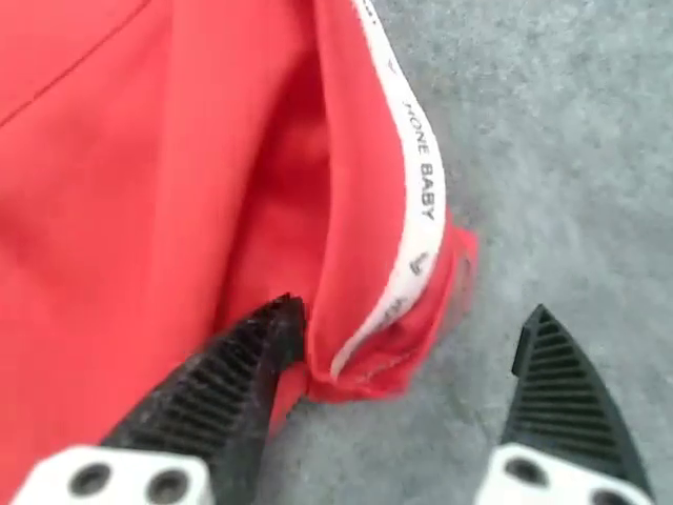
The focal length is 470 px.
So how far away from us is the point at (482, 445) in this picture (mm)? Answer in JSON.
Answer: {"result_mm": 165}
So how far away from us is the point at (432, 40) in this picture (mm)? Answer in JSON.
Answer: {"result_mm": 150}
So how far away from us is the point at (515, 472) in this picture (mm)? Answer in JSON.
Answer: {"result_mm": 74}
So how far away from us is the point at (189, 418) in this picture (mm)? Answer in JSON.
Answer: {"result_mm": 88}
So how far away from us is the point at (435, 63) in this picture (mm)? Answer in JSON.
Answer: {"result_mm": 151}
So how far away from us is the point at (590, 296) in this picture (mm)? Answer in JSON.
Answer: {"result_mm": 160}
